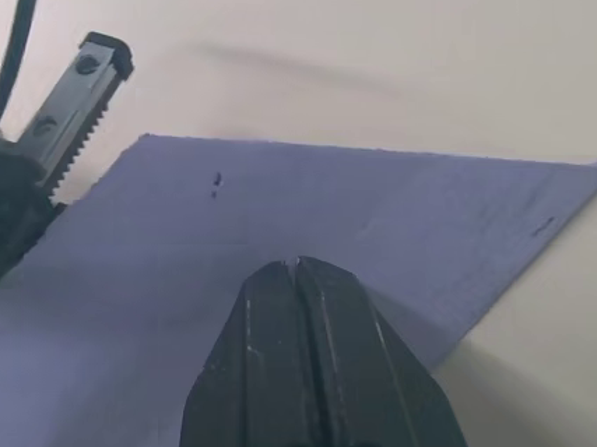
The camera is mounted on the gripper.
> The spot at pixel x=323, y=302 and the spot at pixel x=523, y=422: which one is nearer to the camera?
spot at pixel x=323, y=302
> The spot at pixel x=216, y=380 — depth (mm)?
66
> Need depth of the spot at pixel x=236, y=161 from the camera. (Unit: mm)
126
